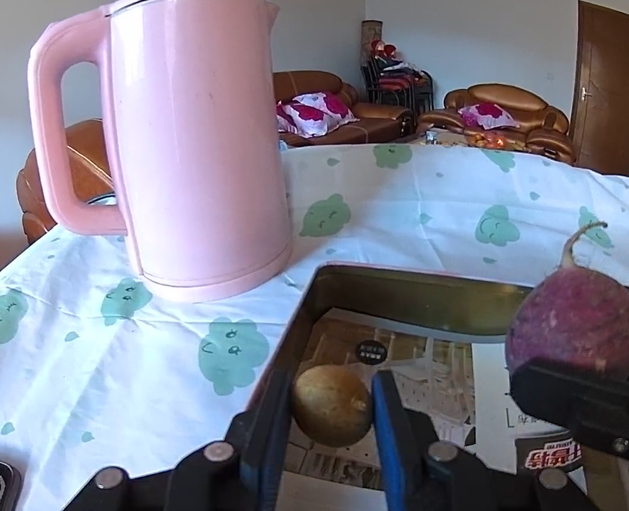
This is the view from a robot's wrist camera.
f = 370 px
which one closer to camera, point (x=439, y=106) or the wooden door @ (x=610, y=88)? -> wooden door @ (x=610, y=88)
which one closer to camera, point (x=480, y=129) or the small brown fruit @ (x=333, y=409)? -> small brown fruit @ (x=333, y=409)
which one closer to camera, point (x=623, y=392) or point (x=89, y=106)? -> point (x=623, y=392)
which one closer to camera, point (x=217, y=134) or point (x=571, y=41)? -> point (x=217, y=134)
